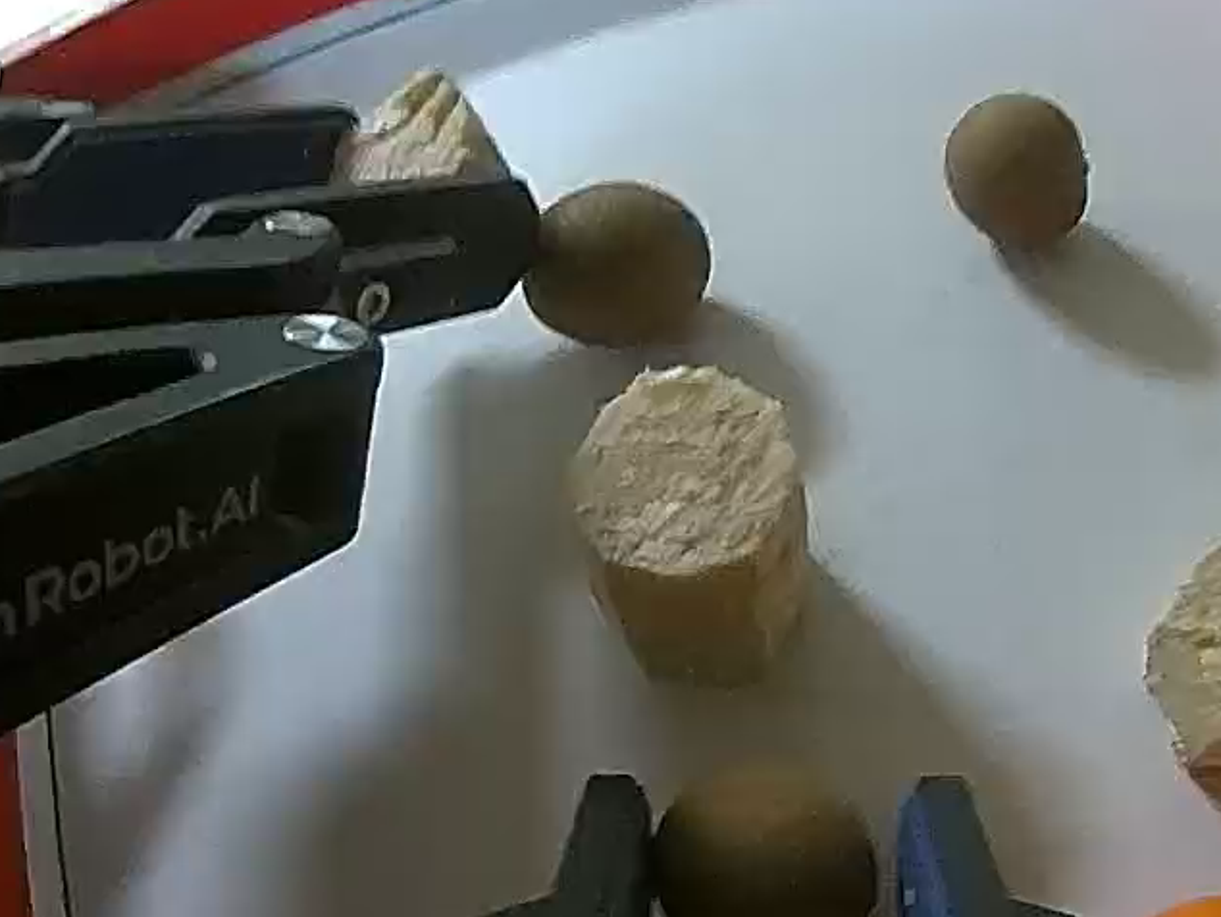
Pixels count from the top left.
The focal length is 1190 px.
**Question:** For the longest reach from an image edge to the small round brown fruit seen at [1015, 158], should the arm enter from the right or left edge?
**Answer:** Left

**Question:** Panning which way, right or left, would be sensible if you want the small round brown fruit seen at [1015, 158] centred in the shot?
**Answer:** Right

